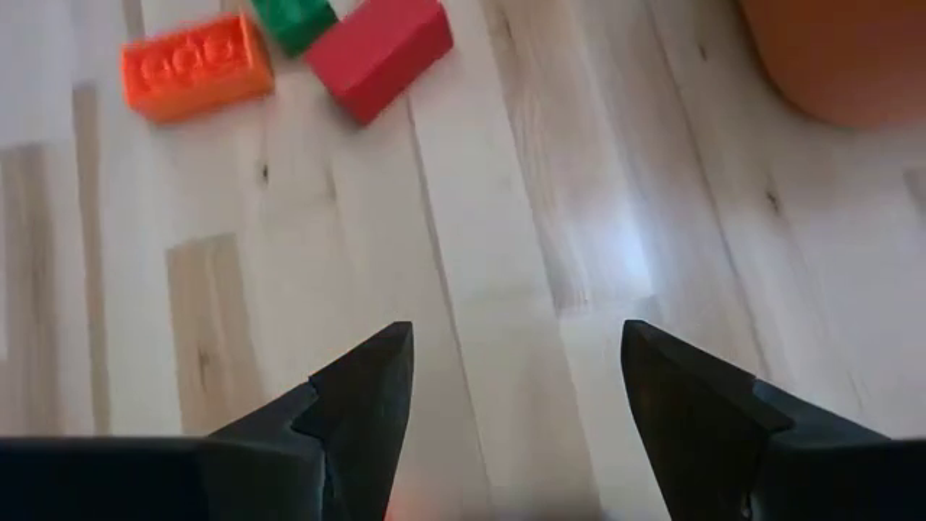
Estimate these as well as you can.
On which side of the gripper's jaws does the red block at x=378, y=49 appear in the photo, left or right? Left.
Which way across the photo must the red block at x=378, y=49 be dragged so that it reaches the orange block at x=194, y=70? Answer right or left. Left.
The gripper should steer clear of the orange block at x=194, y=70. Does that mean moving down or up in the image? Down.
